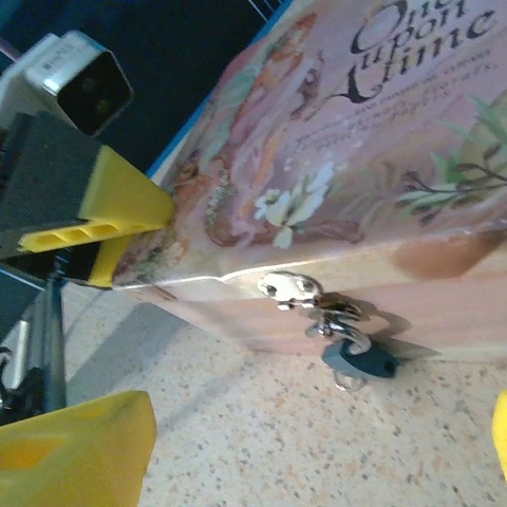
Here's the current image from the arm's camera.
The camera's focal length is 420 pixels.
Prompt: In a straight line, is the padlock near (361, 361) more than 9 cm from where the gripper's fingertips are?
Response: No

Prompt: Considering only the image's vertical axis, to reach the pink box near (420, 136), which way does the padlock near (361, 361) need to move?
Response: up

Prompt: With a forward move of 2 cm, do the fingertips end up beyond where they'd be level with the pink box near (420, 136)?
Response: No

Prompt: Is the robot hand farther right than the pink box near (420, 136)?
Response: No

